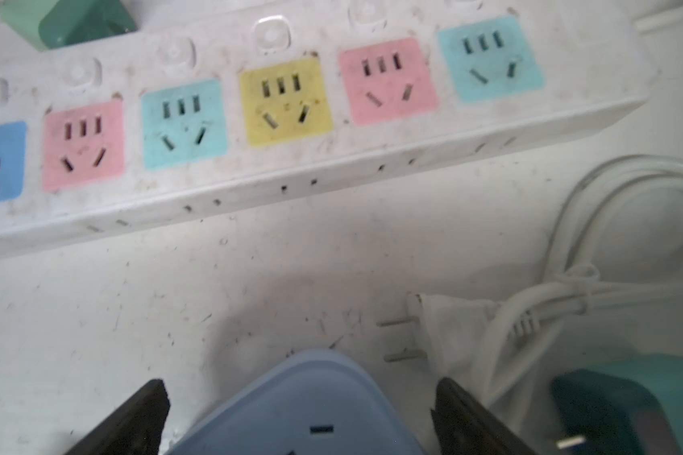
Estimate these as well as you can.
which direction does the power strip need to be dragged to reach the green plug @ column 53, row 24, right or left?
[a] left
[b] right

a

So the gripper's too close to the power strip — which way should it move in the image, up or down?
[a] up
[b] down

b

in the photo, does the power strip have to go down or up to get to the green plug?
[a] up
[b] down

a

